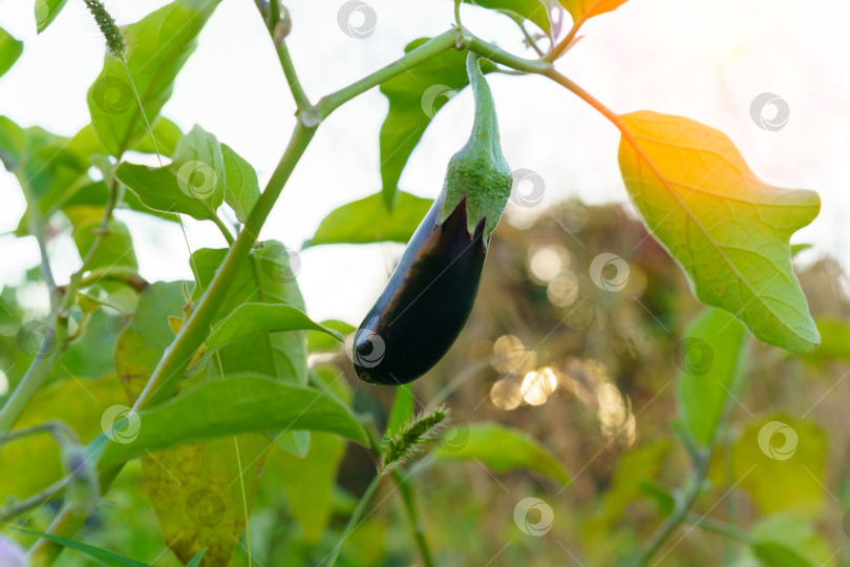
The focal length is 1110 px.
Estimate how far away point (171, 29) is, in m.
0.61
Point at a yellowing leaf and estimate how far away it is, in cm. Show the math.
Position in the image: (722, 223)
Edges: (638, 113), (814, 347)
Span in the image = √((814 - 638)² + (347 - 113)²) = 293 px
Actual span ≈ 16.4 cm
Depth = focal length · actual span / span in the image = 1110 · 16.4 / 293 = 62.1 cm
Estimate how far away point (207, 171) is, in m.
0.54
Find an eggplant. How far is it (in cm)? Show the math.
Position in the image: (440, 258)
Edges: (386, 384), (477, 60)
Span in the image = √((477 - 386)² + (384 - 60)²) = 337 px
Actual span ≈ 16.3 cm
Depth = focal length · actual span / span in the image = 1110 · 16.3 / 337 = 53.7 cm
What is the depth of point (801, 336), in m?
0.58
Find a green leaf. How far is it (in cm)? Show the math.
Position in the image: (233, 415)
Edges: (105, 448), (351, 411)
Span in the image = √((351 - 105)² + (448 - 411)²) = 249 px
Actual span ≈ 10.8 cm
Depth = focal length · actual span / span in the image = 1110 · 10.8 / 249 = 48.1 cm
